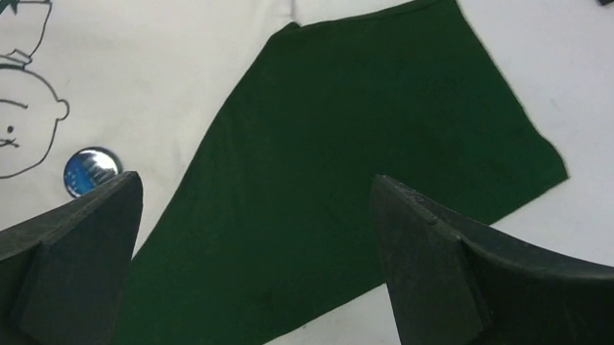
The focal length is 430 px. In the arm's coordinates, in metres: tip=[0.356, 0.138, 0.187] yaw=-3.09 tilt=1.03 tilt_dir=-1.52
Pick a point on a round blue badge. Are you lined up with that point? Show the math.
Round blue badge: pixel (92, 166)
Where the gripper would land if lowered straight down: (257, 191)
Error right in the image ≈ -0.126 m
Error up in the image ≈ 0.019 m
Image right, in the arm's axes = (cos(yaw), sin(yaw)) = (cos(-3.09), sin(-3.09)) = (-0.999, -0.052)
Image up, in the arm's axes = (-sin(yaw), cos(yaw)) = (0.052, -0.999)
Move = error right * image right + error up * image up = -0.126 * (-0.999, -0.052) + 0.019 * (0.052, -0.999) = (0.127, -0.012) m
Goal = tip + move = (0.356, 0.138) + (0.127, -0.012) = (0.483, 0.126) m
Distance to move = sqrt(0.127^2 + (-0.012)^2) = 0.128 m
Lined up (within 0.02 m)? 0.128 >= 0.02, so no
